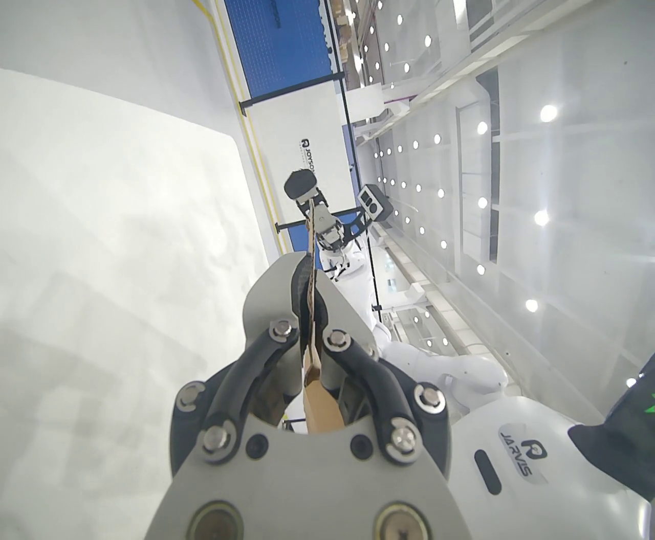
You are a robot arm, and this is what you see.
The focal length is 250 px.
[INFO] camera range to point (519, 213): 3.74 metres.
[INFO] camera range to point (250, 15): 2.37 metres.
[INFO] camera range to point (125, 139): 0.27 metres.
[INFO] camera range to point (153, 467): 0.24 metres.
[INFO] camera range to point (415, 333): 6.20 metres.
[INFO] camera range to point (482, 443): 0.40 metres.
